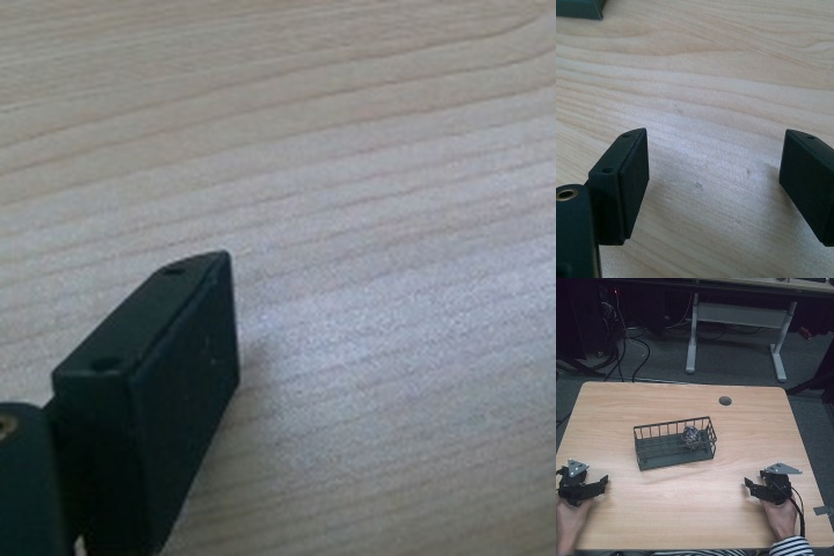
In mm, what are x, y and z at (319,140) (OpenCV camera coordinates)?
(9, -30, 135)

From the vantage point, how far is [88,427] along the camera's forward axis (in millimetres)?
68

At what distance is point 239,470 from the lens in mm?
107

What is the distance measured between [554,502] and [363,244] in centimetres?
5.8

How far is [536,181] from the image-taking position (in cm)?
12.4

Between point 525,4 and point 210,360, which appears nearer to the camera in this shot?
point 210,360

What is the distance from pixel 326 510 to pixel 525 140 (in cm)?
8.5

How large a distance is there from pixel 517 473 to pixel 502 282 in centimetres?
3.5

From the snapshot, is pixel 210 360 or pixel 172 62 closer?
pixel 210 360

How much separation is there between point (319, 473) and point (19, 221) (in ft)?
0.258

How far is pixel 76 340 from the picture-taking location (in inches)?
4.78

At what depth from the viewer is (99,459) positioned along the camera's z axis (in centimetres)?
6.9

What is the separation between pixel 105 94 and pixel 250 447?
3.42 inches

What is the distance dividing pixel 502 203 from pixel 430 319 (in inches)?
1.18

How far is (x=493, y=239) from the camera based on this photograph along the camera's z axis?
0.392ft

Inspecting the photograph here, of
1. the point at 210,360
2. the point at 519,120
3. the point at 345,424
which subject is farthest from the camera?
the point at 519,120

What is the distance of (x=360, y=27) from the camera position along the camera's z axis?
0.149 metres

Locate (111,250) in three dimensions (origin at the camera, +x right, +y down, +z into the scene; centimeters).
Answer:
(-3.2, -0.5, 13.0)

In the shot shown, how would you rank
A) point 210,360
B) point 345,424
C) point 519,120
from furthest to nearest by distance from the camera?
point 519,120
point 345,424
point 210,360

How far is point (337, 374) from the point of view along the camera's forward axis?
112 millimetres

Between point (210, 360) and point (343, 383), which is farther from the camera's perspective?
point (343, 383)

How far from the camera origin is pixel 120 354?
0.070 metres

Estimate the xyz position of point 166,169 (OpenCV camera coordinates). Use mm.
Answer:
(-23, -23, 137)
